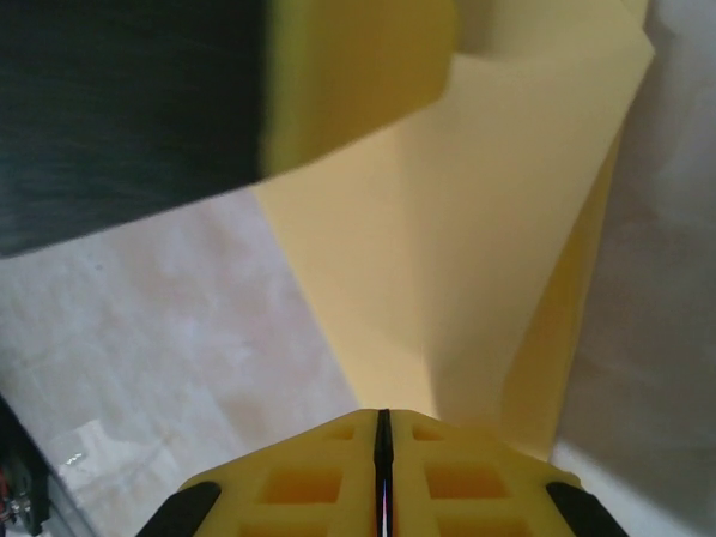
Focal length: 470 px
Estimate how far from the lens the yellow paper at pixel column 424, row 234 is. 4.2 in
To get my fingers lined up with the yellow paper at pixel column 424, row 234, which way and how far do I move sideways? right: 0.3 in
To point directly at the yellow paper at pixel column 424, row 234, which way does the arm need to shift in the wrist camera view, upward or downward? up
